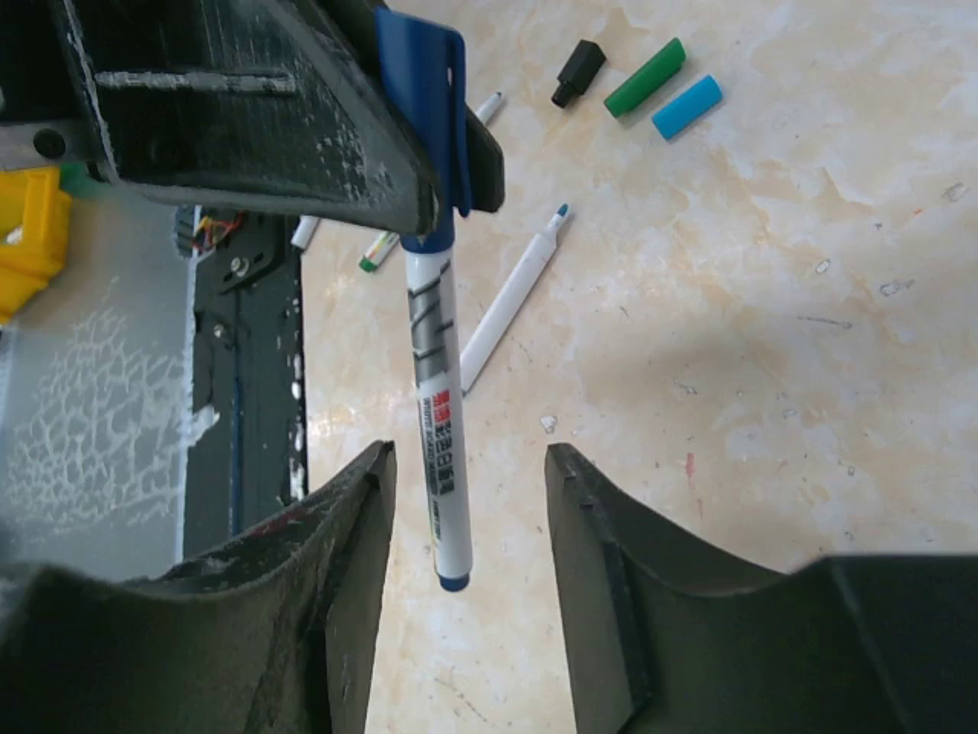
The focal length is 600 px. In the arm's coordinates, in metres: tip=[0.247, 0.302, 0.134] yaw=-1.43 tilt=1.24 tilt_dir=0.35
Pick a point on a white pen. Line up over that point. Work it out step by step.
White pen: at (517, 286)
Spot straight below the gripper: (473, 453)
Offset right in the picture ≈ -0.050 m (measured in the arm's xy plane; from this camera angle, the point appears right of the landing spot)
Offset up in the picture ≈ 0.105 m
Picture right, in the arm's axes = (cos(yaw), sin(yaw)) = (cos(-1.43), sin(-1.43)) = (0.140, -0.990)
Picture up, in the arm's axes = (-sin(yaw), cos(yaw)) = (0.990, 0.140)
Move = offset right × picture right + offset up × picture up = -0.050 × (0.140, -0.990) + 0.105 × (0.990, 0.140) = (0.097, 0.064) m
Goal = tip + move = (0.247, 0.302) + (0.097, 0.064) = (0.344, 0.366) m
Distance to move = √(0.097² + 0.064²) = 0.116 m
Lined up before the move (within 0.02 m)? 0.116 ≥ 0.02, so no
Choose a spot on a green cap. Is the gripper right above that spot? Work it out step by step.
Green cap: at (663, 64)
Spot straight below the gripper: (473, 453)
Offset right in the picture ≈ 0.034 m
Offset up in the picture ≈ 0.193 m
Picture right, in the arm's axes = (cos(yaw), sin(yaw)) = (cos(-1.43), sin(-1.43)) = (0.140, -0.990)
Picture up, in the arm's axes = (-sin(yaw), cos(yaw)) = (0.990, 0.140)
Move = offset right × picture right + offset up × picture up = 0.034 × (0.140, -0.990) + 0.193 × (0.990, 0.140) = (0.196, -0.007) m
Goal = tip + move = (0.247, 0.302) + (0.196, -0.007) = (0.443, 0.295) m
Distance to move = √(0.196² + (-0.007)²) = 0.196 m
Lined up (within 0.02 m)? 0.196 ≥ 0.02, so no
